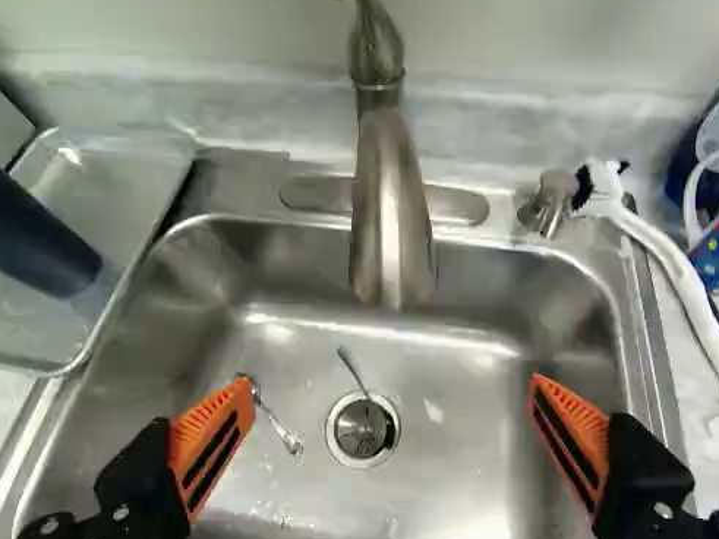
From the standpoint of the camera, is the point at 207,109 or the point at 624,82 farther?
the point at 207,109

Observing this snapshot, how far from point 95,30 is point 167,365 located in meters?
0.408

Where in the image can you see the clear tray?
[53, 333]

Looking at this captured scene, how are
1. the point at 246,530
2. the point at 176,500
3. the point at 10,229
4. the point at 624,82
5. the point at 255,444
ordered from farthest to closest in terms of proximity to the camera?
1. the point at 255,444
2. the point at 246,530
3. the point at 624,82
4. the point at 10,229
5. the point at 176,500

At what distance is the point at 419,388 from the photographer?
52.2cm

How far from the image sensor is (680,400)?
0.975 ft

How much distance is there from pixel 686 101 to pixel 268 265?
1.781ft

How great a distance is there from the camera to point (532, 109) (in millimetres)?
395

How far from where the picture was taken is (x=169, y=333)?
46.2cm

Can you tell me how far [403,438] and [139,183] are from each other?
0.502 m

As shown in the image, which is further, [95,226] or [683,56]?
[95,226]

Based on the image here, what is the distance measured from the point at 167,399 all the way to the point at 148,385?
1.42 inches

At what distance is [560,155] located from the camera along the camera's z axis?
429 mm

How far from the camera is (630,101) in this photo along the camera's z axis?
0.375 metres

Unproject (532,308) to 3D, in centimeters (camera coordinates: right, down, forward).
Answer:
(22.9, 5.2, 44.5)

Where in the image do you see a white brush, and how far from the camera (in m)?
(674, 277), 0.347 m

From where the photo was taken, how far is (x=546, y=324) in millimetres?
436

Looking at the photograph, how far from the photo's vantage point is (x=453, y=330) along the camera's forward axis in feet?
1.799

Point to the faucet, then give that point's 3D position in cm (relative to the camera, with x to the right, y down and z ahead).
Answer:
(393, 218), at (1.8, -2.6, 18.4)

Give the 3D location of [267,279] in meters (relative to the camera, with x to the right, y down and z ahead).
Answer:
(-0.140, 0.016, 0.551)
